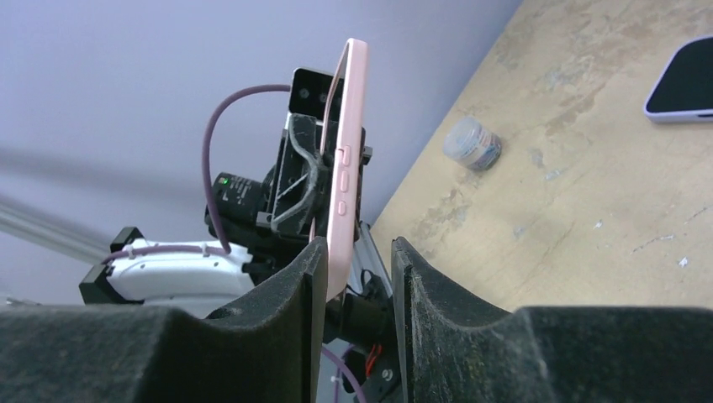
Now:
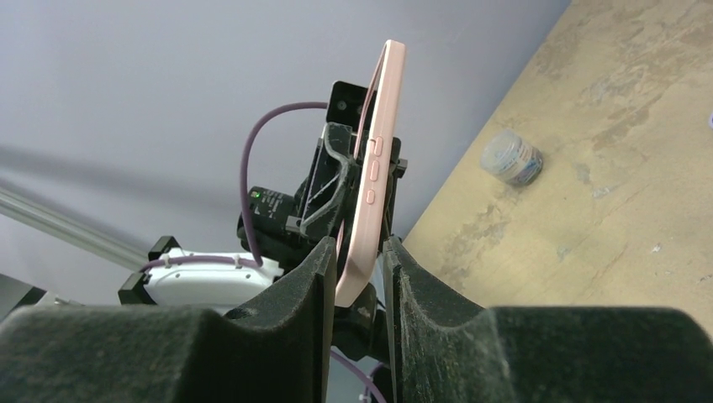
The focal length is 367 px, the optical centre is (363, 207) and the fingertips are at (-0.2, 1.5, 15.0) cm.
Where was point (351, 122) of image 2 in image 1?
[314, 113]
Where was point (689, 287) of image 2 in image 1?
[624, 258]
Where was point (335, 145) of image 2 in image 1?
[300, 140]
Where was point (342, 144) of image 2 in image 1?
[308, 138]
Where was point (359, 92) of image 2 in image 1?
[321, 80]
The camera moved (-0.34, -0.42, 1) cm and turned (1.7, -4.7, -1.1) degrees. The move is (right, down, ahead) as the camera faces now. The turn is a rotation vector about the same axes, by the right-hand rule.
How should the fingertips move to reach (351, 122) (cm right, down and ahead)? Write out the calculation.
Match in image 1: (314, 113)
Lens distortion: small
With the camera's turn undone = (314, 113) rotated by (-1.7, 4.7, 1.1) degrees = (346, 125)
Shift in x = 346 - 351 = -5 px, too small to triangulate
Estimated depth ≈ 32.9 cm
Right of the camera = (x - centre x) × depth / focal length = (351 - 363) × 32.9 / 367 = -1.1 cm
Down from the camera = (y - centre y) × depth / focal length = (122 - 207) × 32.9 / 367 = -7.6 cm
From the fingertips = (right, down, depth) - fingertips = (-1.1, -7.6, 32.9) - (-0.2, 1.5, 15.0) = (-0.9, -9.1, 17.9) cm
Between the fingers? no
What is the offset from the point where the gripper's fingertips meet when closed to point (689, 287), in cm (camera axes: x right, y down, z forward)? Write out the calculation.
Match in image 1: (624, 258)
Lens distortion: small, but the shift is too small to rely on once the turn is undone
Estimated depth ≈ 24.9 cm
Right of the camera ≈ 22.5 cm
Down from the camera ≈ 5.5 cm
From the fingertips = (right, down, depth) - fingertips = (22.5, 5.5, 24.9) - (-0.2, 1.5, 15.0) = (22.7, 4.0, 9.9) cm
Between the fingers? no
